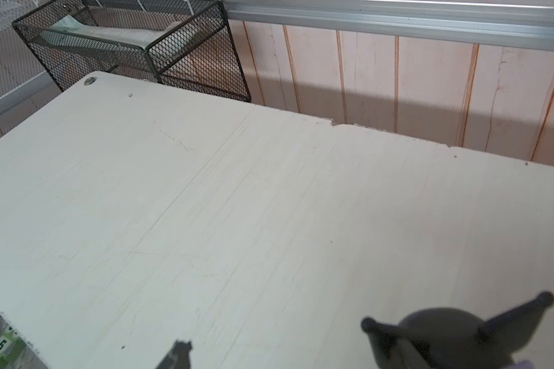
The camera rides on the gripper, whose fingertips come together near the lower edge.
Q: am I lined up on the top board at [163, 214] to within 40 mm
A: no
Q: How far does the hand have to reach forward to get level with the top board, in mm? Use a full sentence.
A: Ignoring sideways offset, the top board is ahead of the fingertips along the gripper's axis by 123 mm.
